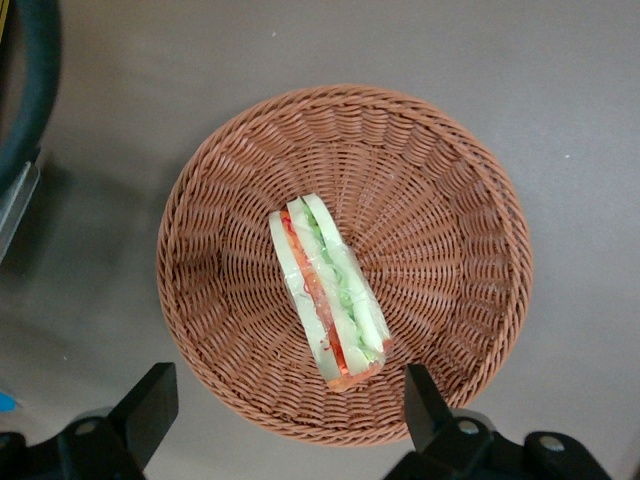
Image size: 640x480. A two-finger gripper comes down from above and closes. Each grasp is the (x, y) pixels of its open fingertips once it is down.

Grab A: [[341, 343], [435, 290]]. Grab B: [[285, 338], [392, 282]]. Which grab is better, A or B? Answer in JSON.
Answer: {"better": "B", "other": "finger_hits_object"}

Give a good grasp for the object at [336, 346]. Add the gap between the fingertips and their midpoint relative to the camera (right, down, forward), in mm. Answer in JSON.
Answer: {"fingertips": [[285, 323], [387, 288]], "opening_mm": 76, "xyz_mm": [9, 42, 269]}

